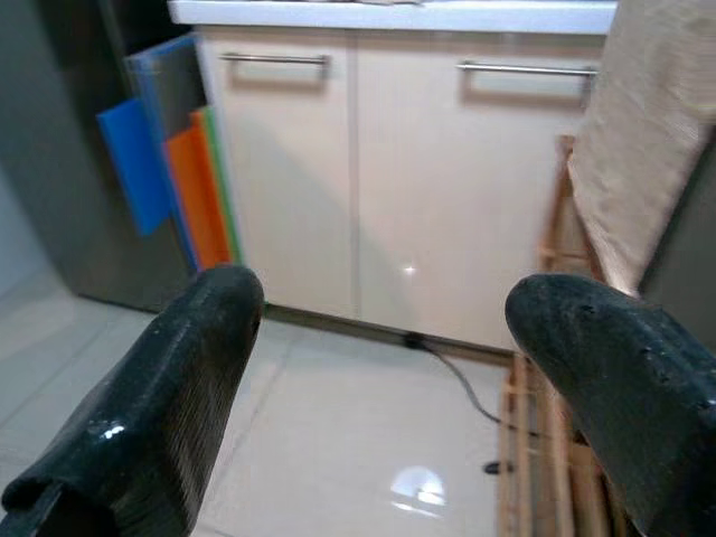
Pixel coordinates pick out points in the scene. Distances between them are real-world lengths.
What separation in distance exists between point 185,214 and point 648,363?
3.208 feet

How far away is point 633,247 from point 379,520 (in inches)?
27.62

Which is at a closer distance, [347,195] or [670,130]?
[670,130]

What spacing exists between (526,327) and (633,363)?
0.088ft

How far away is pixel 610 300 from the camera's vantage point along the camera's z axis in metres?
0.078

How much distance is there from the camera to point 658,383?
0.064 m

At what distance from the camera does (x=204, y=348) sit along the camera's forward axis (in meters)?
0.072

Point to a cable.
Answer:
[467, 388]

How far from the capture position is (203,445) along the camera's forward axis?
7.2 centimetres

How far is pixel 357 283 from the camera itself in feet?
3.329

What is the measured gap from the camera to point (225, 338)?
8.0 centimetres

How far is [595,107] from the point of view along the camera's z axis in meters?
0.504

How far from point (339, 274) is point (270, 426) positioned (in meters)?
0.361

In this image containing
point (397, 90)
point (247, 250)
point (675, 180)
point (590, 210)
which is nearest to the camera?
point (675, 180)

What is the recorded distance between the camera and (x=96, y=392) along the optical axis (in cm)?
6.1

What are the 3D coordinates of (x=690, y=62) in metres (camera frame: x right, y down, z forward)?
(0.220, -0.134, 0.299)

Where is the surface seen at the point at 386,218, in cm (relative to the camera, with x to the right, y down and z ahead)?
(5.3, -8.9, 89.7)

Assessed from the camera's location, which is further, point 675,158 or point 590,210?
point 590,210
